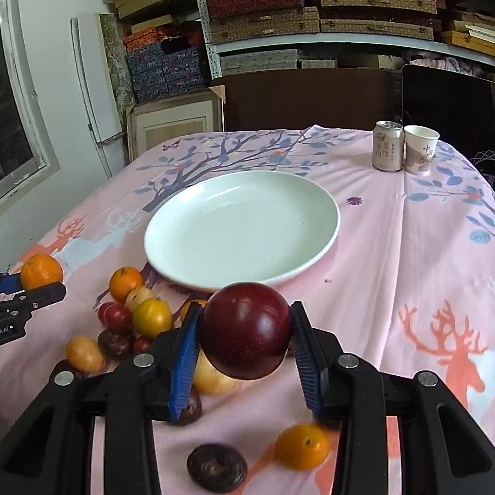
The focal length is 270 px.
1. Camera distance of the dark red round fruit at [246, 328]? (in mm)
Roughly 99 millimetres from the viewpoint.
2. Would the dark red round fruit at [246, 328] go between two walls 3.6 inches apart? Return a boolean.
True
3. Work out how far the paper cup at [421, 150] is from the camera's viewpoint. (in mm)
Somewhere near 413 millimetres.
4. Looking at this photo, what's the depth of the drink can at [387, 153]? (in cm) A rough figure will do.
45 centimetres, roughly.
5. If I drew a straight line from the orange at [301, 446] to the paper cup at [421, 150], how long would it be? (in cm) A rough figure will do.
It comes to 50 centimetres.
